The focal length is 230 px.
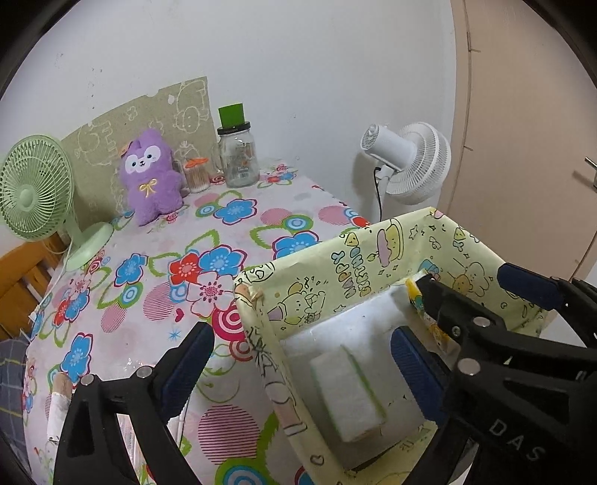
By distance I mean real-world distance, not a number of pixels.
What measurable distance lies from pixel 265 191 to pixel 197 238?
17.6 cm

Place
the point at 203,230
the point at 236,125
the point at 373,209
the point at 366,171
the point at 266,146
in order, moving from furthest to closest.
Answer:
1. the point at 373,209
2. the point at 366,171
3. the point at 266,146
4. the point at 236,125
5. the point at 203,230

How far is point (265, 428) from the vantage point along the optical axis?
0.150 metres

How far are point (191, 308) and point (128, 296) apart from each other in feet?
0.407

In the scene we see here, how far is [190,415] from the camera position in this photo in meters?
0.154

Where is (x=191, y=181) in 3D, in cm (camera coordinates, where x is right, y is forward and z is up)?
(-25.6, 47.1, 18.4)

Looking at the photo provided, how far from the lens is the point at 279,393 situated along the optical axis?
0.088 meters

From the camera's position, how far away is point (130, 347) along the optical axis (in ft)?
0.667

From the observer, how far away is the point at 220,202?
0.434m

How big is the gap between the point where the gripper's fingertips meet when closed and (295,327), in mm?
65

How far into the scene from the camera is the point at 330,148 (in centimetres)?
67.0

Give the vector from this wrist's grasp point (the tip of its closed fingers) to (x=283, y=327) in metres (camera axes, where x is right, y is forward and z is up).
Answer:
(-0.014, 0.055, -0.021)

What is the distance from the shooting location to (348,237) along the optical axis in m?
0.164

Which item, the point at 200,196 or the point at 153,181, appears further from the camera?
the point at 200,196

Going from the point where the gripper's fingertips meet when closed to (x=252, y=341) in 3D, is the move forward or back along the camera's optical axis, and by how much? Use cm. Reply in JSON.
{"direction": "back", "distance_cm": 2.4}

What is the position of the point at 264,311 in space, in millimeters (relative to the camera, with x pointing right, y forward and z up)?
(-26, 159, -36)

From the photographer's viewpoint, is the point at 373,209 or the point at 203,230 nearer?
the point at 203,230

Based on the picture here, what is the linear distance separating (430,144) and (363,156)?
0.270m

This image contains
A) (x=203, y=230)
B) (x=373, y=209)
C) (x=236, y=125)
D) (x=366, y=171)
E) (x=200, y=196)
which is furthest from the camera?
(x=373, y=209)

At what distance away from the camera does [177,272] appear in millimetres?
293

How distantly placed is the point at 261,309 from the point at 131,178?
45.1cm

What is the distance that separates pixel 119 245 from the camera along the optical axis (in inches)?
14.33

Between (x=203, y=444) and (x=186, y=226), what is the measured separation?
0.352m

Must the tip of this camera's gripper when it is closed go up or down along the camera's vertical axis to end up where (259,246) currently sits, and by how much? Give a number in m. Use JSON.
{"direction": "up", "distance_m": 0.055}

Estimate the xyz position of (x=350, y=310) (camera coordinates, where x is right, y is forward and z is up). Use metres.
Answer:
(0.049, 0.218, -0.049)

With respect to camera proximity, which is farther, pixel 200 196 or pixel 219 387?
pixel 200 196

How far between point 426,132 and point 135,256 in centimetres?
79.0
